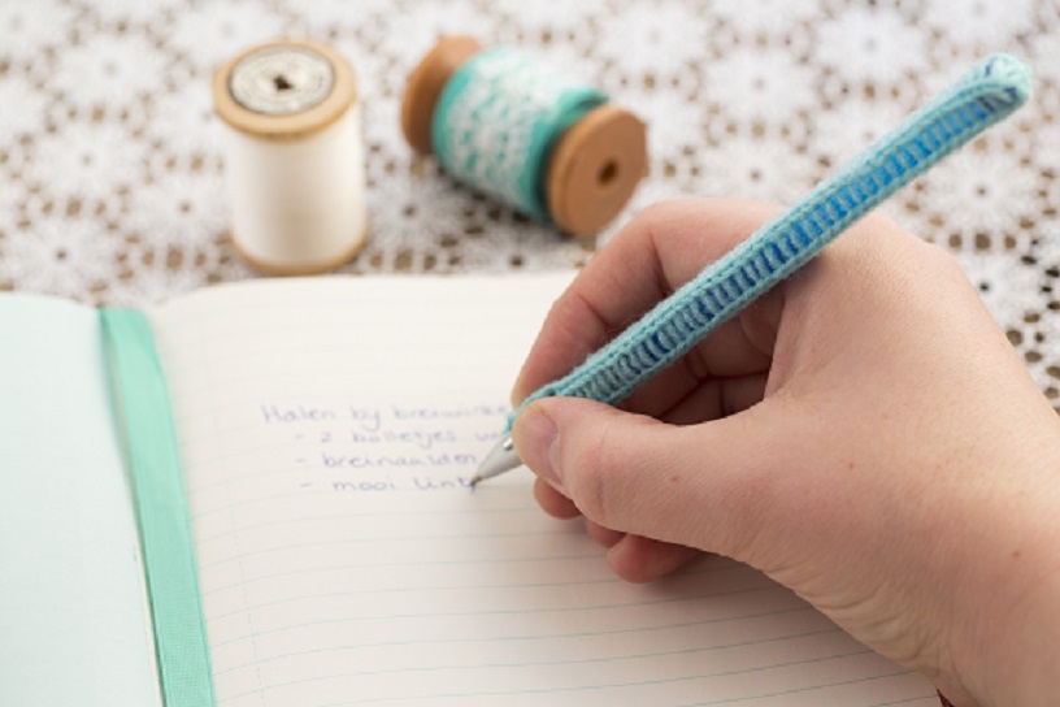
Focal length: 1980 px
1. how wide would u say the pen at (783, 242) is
1.0 centimeters
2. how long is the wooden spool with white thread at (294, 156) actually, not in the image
5.9 centimeters
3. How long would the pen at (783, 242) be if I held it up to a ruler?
13.5 centimeters
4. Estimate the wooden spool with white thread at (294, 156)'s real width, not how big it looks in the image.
3.5 centimeters
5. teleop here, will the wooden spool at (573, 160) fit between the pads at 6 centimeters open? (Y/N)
Y
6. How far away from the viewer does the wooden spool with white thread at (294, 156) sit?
49.7 centimeters
